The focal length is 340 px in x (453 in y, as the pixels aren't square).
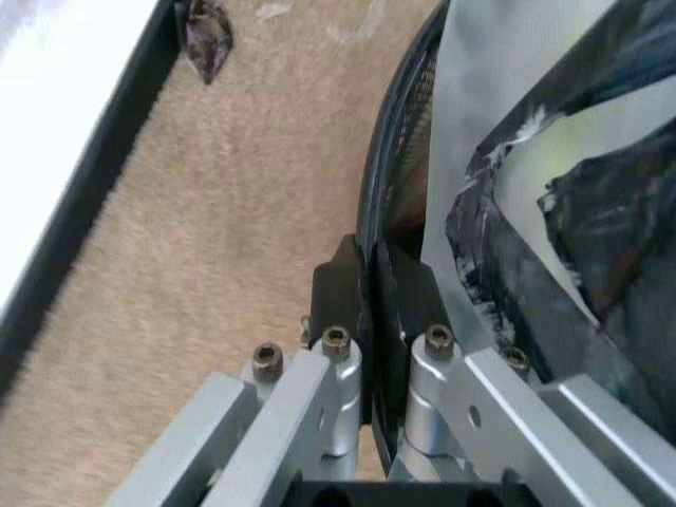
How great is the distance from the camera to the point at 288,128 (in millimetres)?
399

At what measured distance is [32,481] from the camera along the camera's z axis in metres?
0.365

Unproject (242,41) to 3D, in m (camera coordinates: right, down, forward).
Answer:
(-0.114, -0.188, 0.404)

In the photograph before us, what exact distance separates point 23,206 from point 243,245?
19.5 centimetres

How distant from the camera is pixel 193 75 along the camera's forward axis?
1.314ft

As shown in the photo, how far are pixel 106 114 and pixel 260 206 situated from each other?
166 mm

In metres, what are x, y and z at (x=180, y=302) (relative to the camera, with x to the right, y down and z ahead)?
(-0.177, 0.040, 0.383)

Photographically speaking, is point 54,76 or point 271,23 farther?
point 271,23

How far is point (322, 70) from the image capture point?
403 mm

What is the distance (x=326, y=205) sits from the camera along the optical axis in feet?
1.290

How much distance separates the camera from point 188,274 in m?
0.385

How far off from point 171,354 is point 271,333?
11.2 cm

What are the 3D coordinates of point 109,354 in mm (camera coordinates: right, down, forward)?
(-253, 82, 376)

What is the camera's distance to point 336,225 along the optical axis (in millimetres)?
391

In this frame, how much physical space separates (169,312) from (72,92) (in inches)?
7.14

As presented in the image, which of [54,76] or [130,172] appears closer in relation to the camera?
[54,76]

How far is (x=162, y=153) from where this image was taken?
0.393 metres

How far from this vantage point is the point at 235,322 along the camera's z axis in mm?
382

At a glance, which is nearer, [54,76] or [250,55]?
[54,76]

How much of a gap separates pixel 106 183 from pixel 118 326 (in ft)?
0.393

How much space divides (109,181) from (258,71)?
19.0 cm
